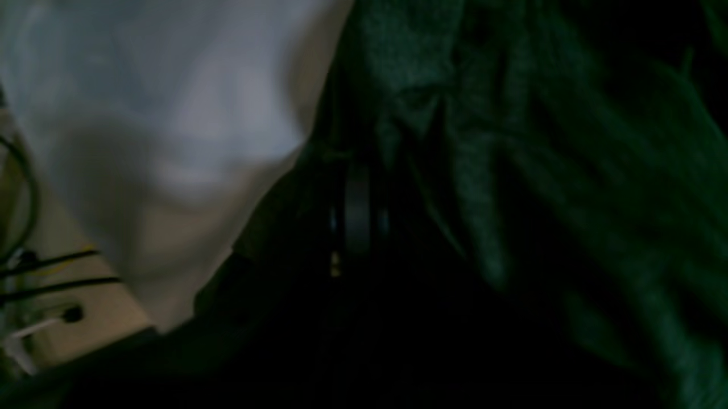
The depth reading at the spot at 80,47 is 15cm.
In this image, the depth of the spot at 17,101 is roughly 16cm.
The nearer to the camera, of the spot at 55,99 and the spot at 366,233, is the spot at 366,233.
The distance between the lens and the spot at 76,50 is 15cm.
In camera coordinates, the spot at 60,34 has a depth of 15cm.
